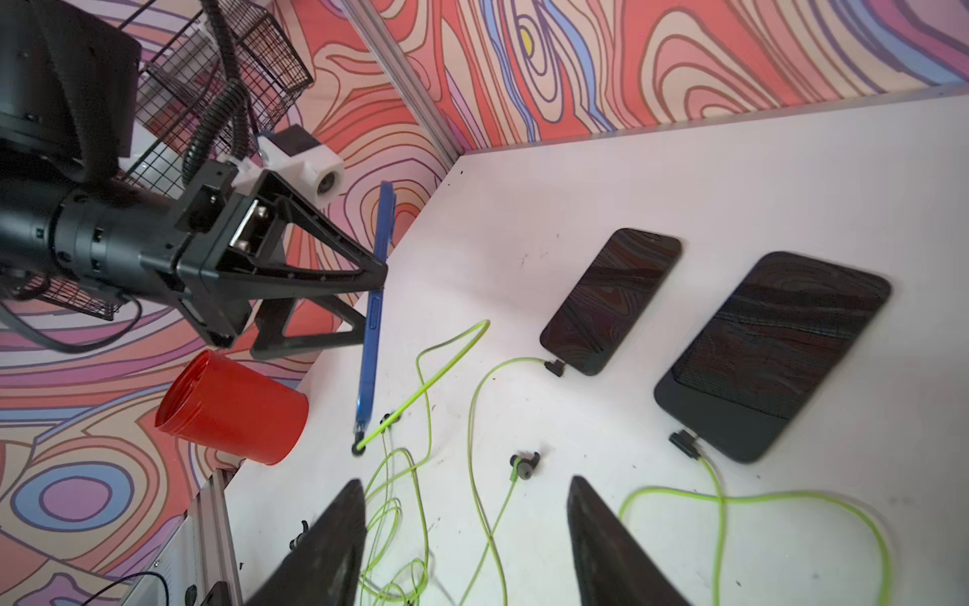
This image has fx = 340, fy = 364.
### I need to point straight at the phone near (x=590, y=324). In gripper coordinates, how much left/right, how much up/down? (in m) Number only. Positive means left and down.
(-0.117, 0.078)

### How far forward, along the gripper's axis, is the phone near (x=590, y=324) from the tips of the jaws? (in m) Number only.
0.225

